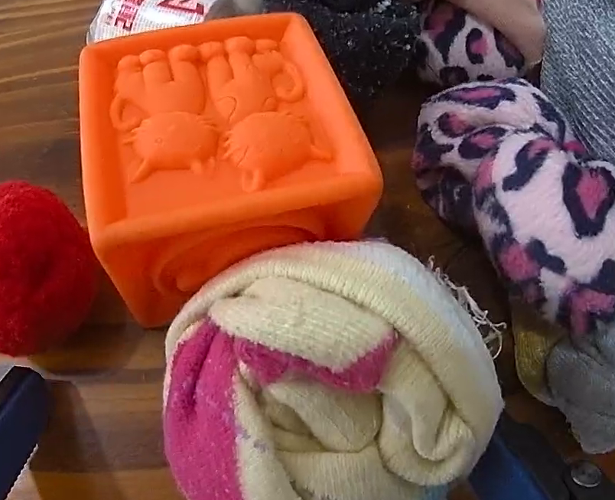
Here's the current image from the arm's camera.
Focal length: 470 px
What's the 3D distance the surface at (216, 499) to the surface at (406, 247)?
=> 9 centimeters
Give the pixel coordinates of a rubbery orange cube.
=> (220, 136)
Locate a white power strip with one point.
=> no white power strip visible
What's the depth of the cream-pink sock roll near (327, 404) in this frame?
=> 7 centimeters
